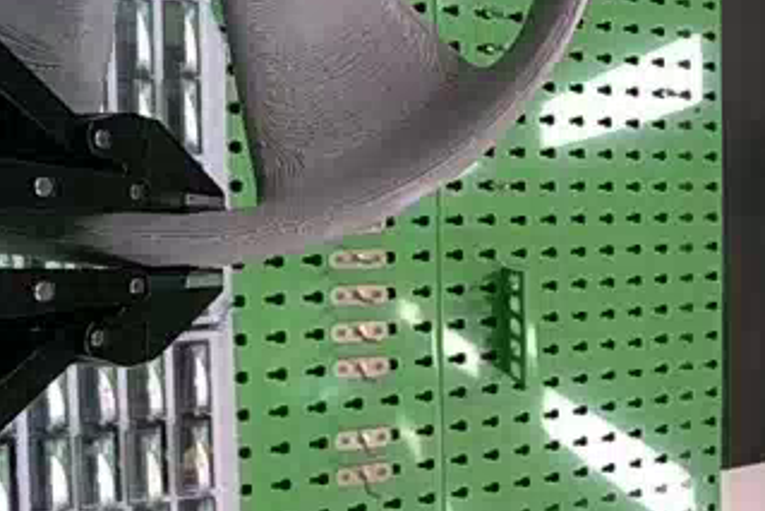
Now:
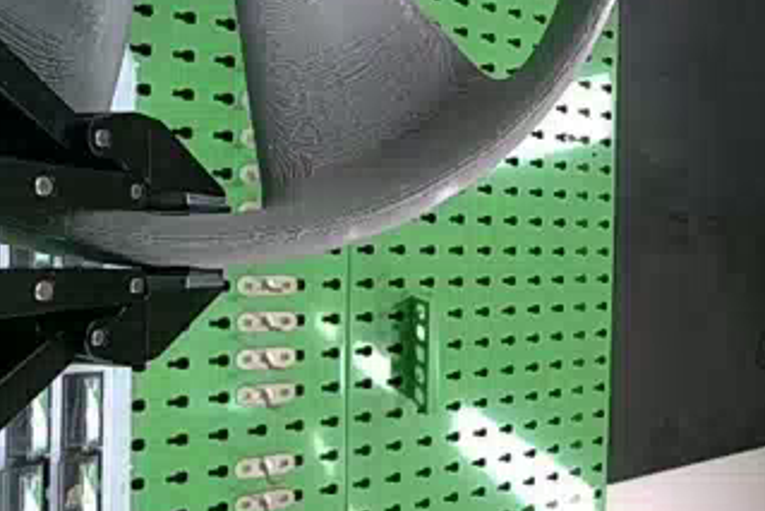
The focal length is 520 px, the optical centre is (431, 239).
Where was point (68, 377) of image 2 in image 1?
[178, 346]
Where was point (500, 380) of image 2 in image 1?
[600, 355]
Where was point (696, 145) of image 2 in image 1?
out of view
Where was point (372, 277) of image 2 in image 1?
[462, 248]
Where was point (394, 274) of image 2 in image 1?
[484, 245]
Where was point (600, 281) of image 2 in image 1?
[709, 250]
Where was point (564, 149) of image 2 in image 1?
[663, 106]
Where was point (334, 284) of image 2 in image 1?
[424, 256]
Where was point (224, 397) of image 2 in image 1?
[320, 370]
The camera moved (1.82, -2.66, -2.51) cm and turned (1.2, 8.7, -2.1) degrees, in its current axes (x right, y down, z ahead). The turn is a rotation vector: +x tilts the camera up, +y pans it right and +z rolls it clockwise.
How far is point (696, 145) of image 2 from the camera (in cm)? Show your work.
Match in image 1: out of view, so can't triangulate
Depth by eye ≈ 112.5 cm
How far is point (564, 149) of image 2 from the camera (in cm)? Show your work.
Match in image 1: (663, 106)
Lens distortion: small
Corrected for the turn = (663, 106) rotated by (-1.2, -8.7, 2.1) degrees = (577, 131)
Shift in y = 131 − 149 = -18 px
Pixels from centre = 131 − 239 = -108 px
Depth = (focal length × move down − pixels from centre × move ahead) / shift = (520 × (-2.66) − (-108) × (-2.51)) / (-18) = (-1383.2 − 271.08) / (-18) = -1654.28 / (-18) = 91.9 cm
